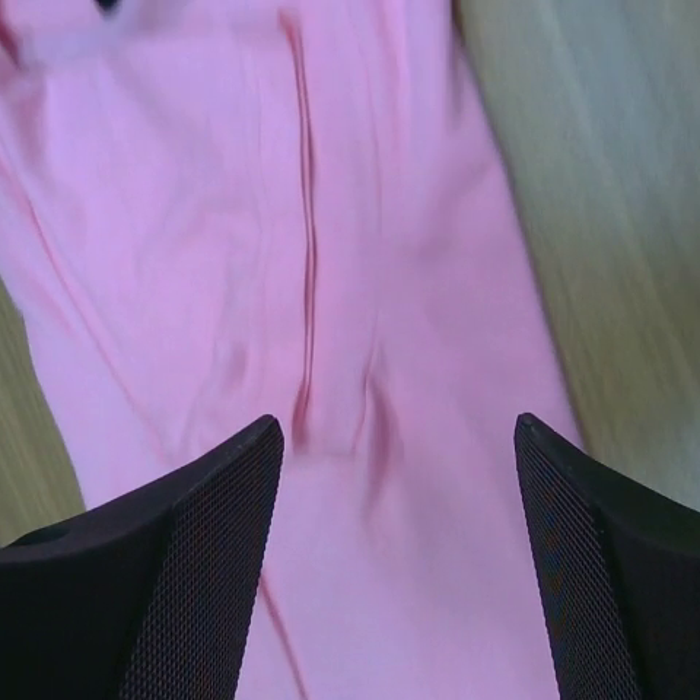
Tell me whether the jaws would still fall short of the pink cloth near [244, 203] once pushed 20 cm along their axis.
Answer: No
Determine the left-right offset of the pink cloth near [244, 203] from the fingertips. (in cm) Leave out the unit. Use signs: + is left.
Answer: 6.3
